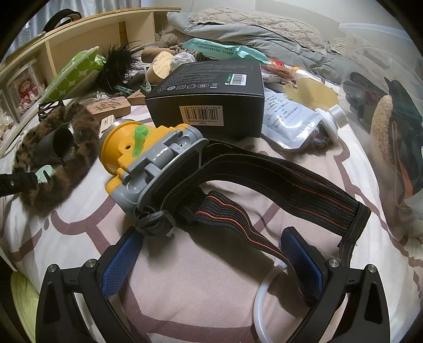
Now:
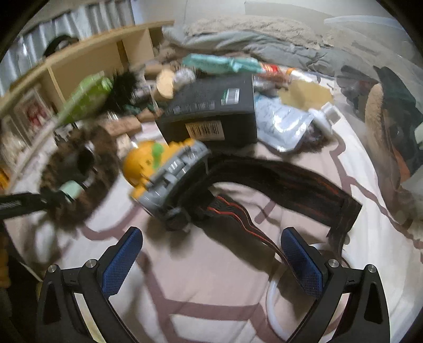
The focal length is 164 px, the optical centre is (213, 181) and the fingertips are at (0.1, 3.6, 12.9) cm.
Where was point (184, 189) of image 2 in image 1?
[170, 185]
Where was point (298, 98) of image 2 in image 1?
[305, 95]
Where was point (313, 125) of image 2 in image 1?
[320, 126]
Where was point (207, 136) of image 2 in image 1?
[203, 122]
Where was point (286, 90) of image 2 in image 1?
[293, 86]
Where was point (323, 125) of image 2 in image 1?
[330, 127]
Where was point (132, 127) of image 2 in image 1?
[119, 108]
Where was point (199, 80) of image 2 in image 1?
[200, 62]
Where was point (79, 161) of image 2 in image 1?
[55, 143]
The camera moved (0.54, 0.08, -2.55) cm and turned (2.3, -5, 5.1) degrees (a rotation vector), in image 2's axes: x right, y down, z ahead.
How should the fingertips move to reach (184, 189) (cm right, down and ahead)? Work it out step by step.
Same point in image 1: (170, 185)
Lens distortion: small
With the camera's turn undone = (170, 185) rotated by (-2.3, 5, -5.1) degrees = (186, 195)
Parallax in y = 195 - 189 = 6 px, too small to triangulate
Depth by eye ≈ 11.1 cm
Right of the camera = (x - centre x) · depth / focal length = (184 - 213) · 11.1 / 164 = -2.0 cm
Down from the camera = (y - centre y) · depth / focal length = (189 - 181) · 11.1 / 164 = 0.5 cm
Offset = (right, down, depth) - fingertips = (-2.0, 0.5, 11.1) - (0.1, 3.6, 12.9) = (-2.1, -3.1, -1.8) cm
Is that point where the fingertips would close? no
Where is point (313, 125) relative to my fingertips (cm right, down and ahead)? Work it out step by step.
Same point in image 1: (320, 126)
Lens distortion: too large to triangulate
Depth by eye ≈ 17.0 cm
Right of the camera ≈ 12.7 cm
Down from the camera ≈ -7.1 cm
Offset = (right, down, depth) - fingertips = (12.7, -7.1, 17.0) - (0.1, 3.6, 12.9) = (12.6, -10.7, 4.1) cm
Is that point where the fingertips would close? no
